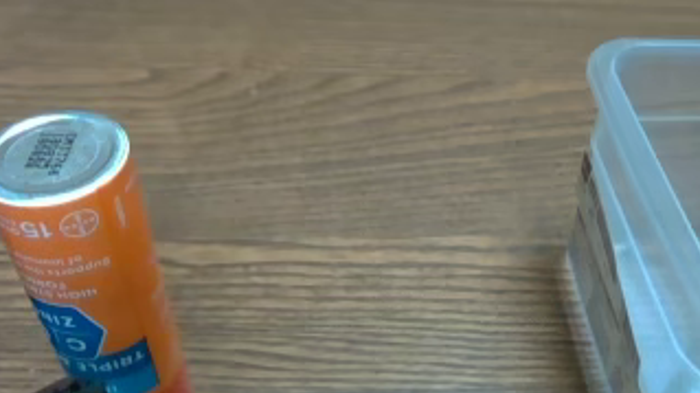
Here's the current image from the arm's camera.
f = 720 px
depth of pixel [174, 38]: 415 mm
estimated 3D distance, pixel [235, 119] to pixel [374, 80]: 78 mm
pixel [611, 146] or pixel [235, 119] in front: pixel [611, 146]
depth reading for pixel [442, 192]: 330 mm
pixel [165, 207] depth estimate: 321 mm
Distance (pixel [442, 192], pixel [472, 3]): 180 mm
